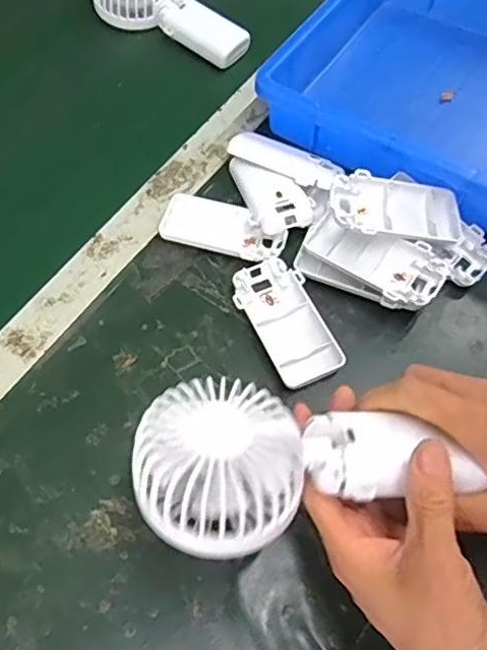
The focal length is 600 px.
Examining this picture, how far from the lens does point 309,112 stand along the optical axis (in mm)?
465

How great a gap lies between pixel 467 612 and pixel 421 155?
0.293 metres

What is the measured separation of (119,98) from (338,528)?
44.7 cm

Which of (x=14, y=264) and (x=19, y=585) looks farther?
(x=14, y=264)

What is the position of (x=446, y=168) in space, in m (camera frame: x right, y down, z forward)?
(0.143, -0.113, 0.437)

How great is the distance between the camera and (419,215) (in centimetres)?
45.0

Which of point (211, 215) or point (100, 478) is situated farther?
point (211, 215)

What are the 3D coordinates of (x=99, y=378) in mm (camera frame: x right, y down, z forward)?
(-102, 37, 417)

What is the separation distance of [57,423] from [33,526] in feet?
0.212

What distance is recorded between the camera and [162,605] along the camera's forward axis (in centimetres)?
35.7

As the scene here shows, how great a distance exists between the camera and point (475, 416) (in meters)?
0.309

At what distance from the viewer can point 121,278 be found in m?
0.452

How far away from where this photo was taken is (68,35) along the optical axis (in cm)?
61.2

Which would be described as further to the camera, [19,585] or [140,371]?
[140,371]

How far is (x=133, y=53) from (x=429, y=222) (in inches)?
13.90

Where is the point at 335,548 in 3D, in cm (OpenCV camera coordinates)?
(4.4, 11.0, 31.9)

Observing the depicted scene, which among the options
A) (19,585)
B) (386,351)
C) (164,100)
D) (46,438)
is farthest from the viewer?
(164,100)

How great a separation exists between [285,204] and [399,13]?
0.974 ft

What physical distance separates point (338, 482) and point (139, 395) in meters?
0.157

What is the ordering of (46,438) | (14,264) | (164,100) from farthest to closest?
(14,264), (164,100), (46,438)

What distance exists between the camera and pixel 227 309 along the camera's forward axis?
1.460 ft

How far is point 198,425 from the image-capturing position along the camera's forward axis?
1.015 feet

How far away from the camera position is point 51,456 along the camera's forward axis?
390 millimetres
